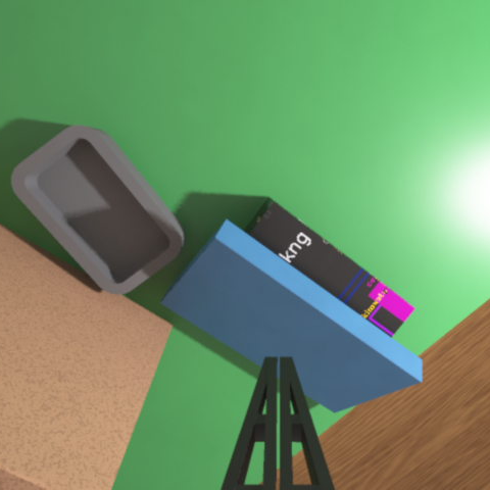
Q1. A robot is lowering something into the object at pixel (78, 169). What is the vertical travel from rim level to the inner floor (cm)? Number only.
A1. 1.6

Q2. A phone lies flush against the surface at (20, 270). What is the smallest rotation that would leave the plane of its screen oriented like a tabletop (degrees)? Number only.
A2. 90

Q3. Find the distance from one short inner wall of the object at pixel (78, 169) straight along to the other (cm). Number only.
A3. 9.0

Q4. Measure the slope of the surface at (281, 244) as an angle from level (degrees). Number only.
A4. 0

